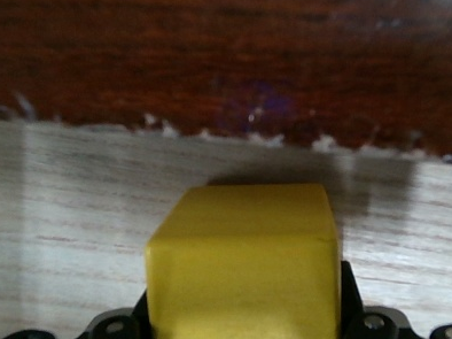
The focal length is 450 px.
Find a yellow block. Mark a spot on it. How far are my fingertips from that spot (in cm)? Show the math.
Where the fingertips would meet: at (255, 282), depth ≈ 16.4 cm
Yellow block: at (242, 256), depth ≈ 11.6 cm
Forward = object depth - fingertip depth = 11.6 - 16.4 = -4.8 cm
Right of the fingertips ≈ 0.0 cm
Down from the fingertips ≈ -2.4 cm
Distance = sqrt(forward^2 + right^2 + down^2) = sqrt((-4.8)^2 + 0.0^2 + (-2.4)^2) = 5.4 cm
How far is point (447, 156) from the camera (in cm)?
6.7
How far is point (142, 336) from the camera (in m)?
0.118
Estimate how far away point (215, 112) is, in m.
0.068
